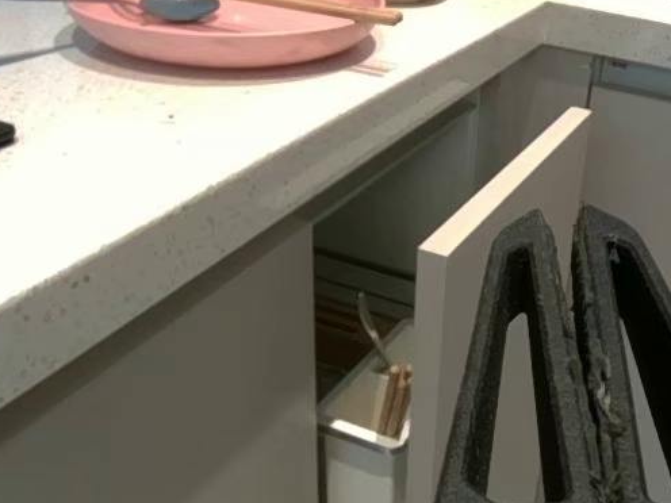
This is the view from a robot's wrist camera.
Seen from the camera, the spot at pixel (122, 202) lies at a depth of 0.387 metres.
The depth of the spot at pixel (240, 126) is 0.465 metres.
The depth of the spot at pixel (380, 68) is 0.562 metres.
